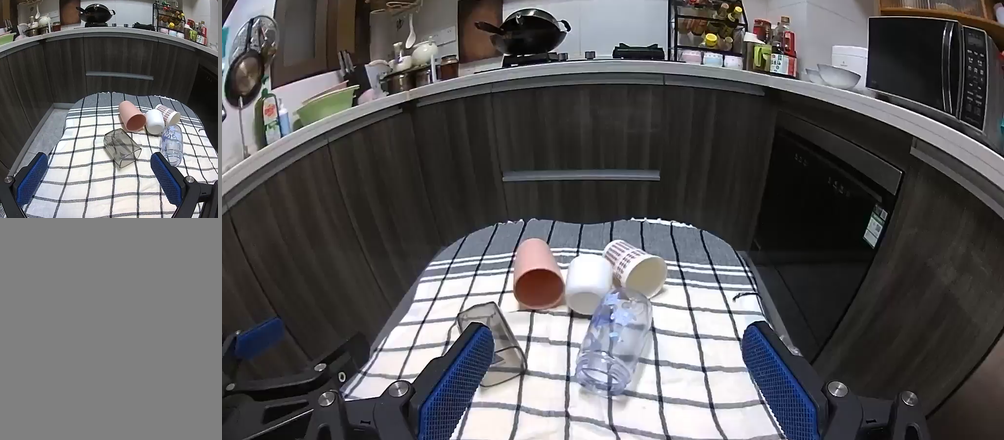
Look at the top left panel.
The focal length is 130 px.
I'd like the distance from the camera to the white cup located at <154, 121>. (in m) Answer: The white cup located at <154, 121> sits about 0.386 meters away.
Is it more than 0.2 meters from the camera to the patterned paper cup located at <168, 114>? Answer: yes
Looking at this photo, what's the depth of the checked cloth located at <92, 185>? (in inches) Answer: 10.3 inches.
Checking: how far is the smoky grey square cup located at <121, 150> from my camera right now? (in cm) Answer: 29.7 centimeters from the camera.
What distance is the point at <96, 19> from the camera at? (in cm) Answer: It's roughly 97.0 centimeters from the lens.
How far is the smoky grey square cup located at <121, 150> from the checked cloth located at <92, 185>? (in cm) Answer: Approximately 11.6 centimeters.
